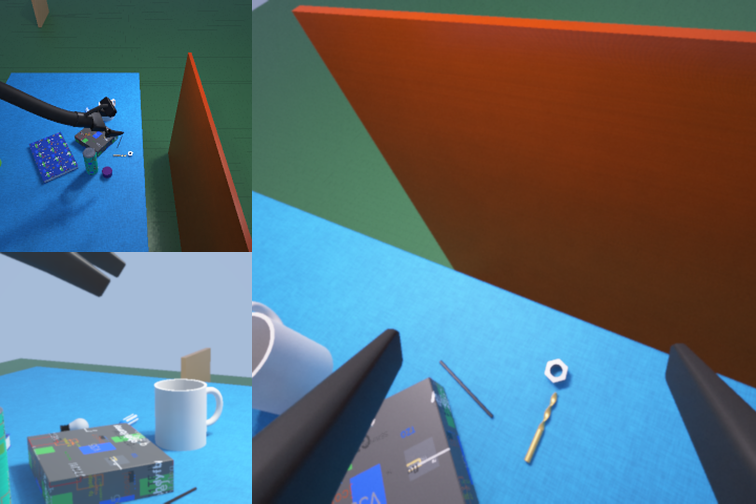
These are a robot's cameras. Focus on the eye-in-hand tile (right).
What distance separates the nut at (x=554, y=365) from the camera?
33.9 cm

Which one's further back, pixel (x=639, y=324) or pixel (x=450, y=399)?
Pixel (x=639, y=324)

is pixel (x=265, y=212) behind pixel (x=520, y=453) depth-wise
Yep

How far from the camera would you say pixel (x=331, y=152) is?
214.2 cm

